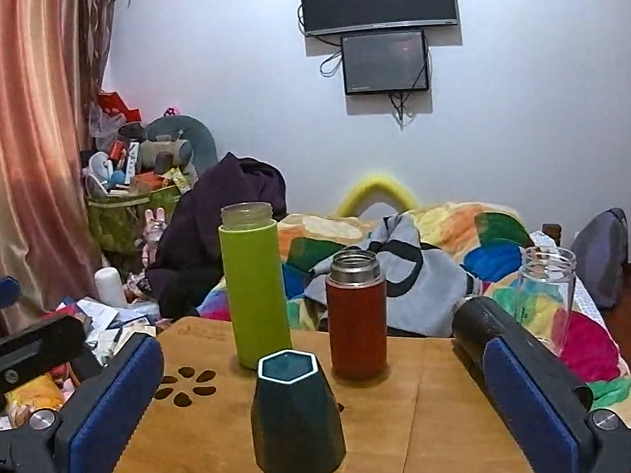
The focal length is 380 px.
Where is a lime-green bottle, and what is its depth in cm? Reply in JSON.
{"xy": [248, 232], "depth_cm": 37.5}
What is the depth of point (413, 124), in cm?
177.0
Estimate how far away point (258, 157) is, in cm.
204.5
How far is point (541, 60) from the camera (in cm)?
147.9
